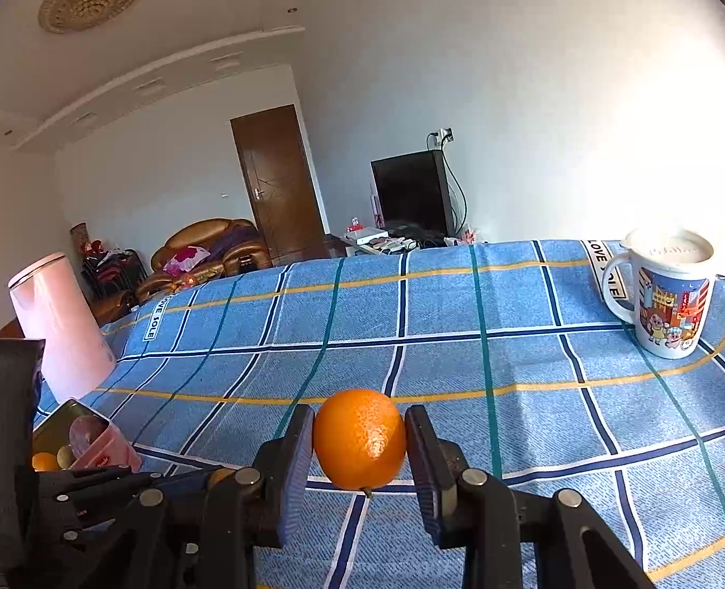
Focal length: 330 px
camera to the surface at (248,266) distance pls
Tell me briefly. The surface at (248,266) sits about 320.1 centimetres away.
what is distance of the pink tin near (93,445) to the camera
Tell me briefly. 16.9 centimetres from the camera.
Looking at this photo, is the surface at (587,440) or the surface at (401,133) farther from where the picture was taken? Tell me briefly. The surface at (401,133) is farther.
what's the real distance the surface at (423,156) to the pink tin near (93,445)
Tell me briefly. About 162.5 centimetres apart.
Compute the depth of the surface at (337,73) in camera coordinates. Tell me briefly. 247.2 centimetres from the camera.
Give an estimate of the distance between the surface at (337,73) and the surface at (401,133). Tell me briefly. Just about 119.7 centimetres.
How far off is the surface at (394,391) from whoever took this picture? Tell me briefly. Somewhere near 24.7 centimetres.
